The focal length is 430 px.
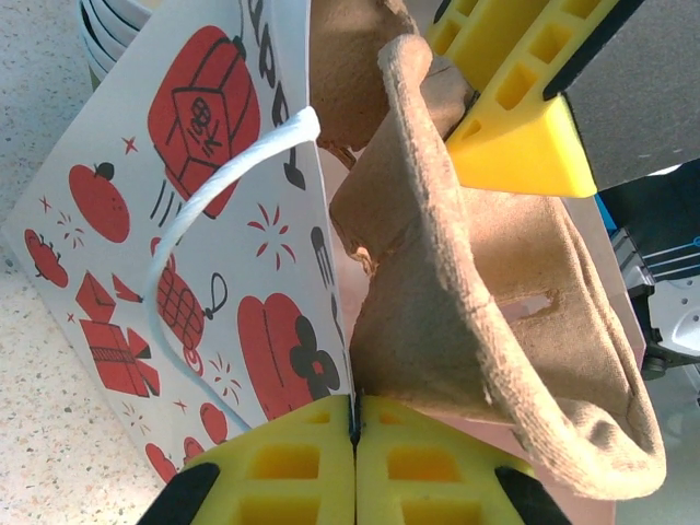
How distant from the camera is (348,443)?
2.69 inches

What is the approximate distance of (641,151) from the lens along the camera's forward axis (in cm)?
10.6

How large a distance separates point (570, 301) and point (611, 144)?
0.062m

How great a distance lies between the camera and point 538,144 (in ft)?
0.337

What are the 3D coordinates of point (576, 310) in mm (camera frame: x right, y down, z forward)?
(78, 17, 145)

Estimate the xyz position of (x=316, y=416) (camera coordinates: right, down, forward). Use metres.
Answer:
(-0.006, 0.029, 0.079)

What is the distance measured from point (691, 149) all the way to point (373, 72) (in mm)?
86

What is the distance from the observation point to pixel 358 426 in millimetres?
74

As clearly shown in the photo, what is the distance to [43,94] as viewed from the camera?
0.321m

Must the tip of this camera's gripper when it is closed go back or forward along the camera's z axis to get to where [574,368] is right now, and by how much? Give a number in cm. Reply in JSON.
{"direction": "forward", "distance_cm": 4.9}

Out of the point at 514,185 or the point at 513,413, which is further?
the point at 514,185

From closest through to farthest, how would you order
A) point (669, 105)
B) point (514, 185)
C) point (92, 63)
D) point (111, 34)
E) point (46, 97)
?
1. point (669, 105)
2. point (514, 185)
3. point (111, 34)
4. point (92, 63)
5. point (46, 97)

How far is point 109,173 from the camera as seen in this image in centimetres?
15.4

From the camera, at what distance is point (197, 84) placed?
0.367 ft

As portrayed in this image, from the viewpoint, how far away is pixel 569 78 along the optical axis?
0.091 meters

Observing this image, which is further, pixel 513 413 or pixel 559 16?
pixel 559 16

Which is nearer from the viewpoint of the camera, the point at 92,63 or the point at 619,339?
the point at 619,339

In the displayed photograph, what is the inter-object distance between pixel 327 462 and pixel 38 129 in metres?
0.361

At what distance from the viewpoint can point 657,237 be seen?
69.3cm

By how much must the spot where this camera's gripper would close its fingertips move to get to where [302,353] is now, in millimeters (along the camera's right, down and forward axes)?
(-14, -9, 24)

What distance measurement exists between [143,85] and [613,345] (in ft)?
0.558

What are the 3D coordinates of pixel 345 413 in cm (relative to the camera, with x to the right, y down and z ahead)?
(-0.1, 2.8, 7.9)

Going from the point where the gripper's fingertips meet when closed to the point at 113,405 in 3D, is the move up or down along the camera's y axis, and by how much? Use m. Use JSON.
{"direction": "down", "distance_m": 0.061}

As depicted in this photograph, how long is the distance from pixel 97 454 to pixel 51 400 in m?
0.046

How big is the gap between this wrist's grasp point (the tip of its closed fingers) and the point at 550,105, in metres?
0.082

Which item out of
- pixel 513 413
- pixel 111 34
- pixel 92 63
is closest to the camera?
pixel 513 413

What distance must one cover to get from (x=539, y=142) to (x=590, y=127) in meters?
0.011
